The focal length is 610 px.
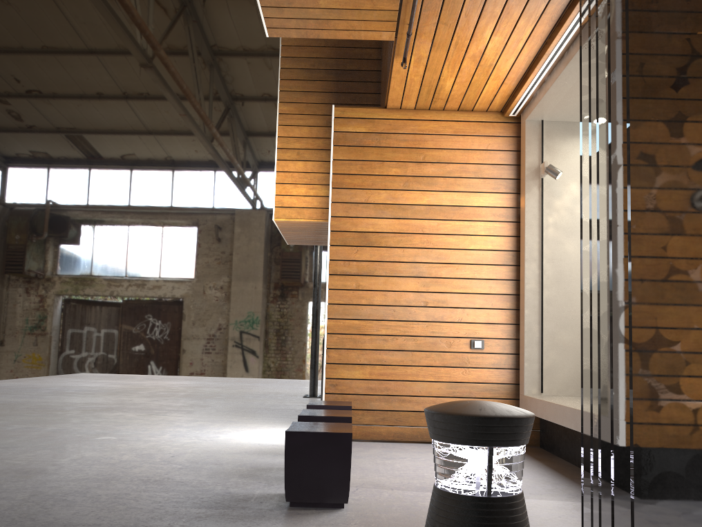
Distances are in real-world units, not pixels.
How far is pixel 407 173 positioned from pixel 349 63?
207 centimetres

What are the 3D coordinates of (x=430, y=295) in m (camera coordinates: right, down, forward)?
(0.72, 0.29, 5.55)

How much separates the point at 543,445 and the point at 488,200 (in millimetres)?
2236

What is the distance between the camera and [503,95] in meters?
5.42

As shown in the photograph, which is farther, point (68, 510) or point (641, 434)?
point (68, 510)

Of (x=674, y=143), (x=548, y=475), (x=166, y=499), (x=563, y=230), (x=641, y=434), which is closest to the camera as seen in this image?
(x=641, y=434)

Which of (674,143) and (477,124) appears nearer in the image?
(674,143)

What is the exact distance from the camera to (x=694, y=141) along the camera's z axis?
3.57ft

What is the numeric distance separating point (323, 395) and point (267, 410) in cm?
266

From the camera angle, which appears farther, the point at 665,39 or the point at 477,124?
the point at 477,124

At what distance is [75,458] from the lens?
4.20 metres

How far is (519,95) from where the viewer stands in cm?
526

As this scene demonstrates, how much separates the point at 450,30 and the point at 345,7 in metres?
0.78

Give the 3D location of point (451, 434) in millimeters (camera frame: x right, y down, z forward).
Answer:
(234, 398, 1405)

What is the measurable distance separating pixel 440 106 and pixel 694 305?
490 centimetres

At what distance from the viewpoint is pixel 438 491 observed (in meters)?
1.44

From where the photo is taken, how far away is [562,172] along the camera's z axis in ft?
17.4

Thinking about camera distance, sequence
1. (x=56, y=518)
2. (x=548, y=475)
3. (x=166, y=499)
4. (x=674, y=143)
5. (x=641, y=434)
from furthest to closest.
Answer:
1. (x=548, y=475)
2. (x=166, y=499)
3. (x=56, y=518)
4. (x=674, y=143)
5. (x=641, y=434)

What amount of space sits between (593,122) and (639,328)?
0.46 metres

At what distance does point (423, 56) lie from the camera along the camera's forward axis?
477cm

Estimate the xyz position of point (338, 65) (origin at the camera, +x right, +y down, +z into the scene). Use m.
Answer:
(-0.15, -2.25, 7.10)

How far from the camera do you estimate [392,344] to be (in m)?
5.49

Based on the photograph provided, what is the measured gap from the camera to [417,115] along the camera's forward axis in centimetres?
578
